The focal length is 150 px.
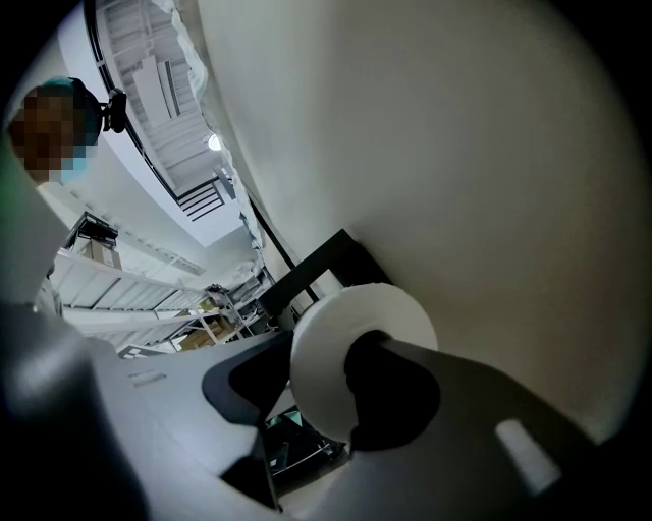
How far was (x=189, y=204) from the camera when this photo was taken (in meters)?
2.465

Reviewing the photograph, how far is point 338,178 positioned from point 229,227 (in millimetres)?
2866

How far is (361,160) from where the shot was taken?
0.238 ft

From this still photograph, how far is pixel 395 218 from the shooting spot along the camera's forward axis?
0.079 meters

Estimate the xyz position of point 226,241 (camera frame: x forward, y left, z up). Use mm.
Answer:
(2527, 1767, 298)

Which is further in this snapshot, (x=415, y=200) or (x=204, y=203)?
(x=204, y=203)

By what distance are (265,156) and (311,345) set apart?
24.8 cm

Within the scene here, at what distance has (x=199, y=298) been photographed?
202.0 centimetres

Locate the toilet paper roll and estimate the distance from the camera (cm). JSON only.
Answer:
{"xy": [318, 367], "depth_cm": 7.0}

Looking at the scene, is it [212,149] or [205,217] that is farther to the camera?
[212,149]

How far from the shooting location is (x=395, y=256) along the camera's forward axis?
0.332 feet

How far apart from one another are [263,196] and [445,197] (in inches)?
20.54

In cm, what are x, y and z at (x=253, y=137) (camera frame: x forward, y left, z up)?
(18.8, 10.8, 18.4)

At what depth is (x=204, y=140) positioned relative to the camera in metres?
2.725

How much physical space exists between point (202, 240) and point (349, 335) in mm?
2993

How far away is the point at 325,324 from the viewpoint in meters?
0.073

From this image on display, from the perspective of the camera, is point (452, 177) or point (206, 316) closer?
point (452, 177)

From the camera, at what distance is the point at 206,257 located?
2.525 m
